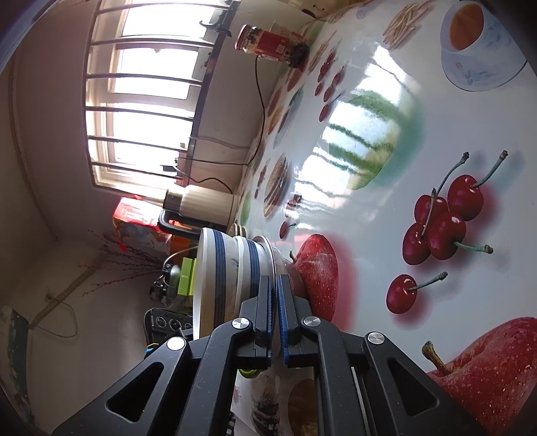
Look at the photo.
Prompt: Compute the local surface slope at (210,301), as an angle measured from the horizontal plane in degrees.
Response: 70°

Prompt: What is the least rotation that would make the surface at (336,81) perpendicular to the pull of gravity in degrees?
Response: 0°

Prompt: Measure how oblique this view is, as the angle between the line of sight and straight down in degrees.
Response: 73°

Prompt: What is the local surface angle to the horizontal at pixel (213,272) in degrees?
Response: 77°

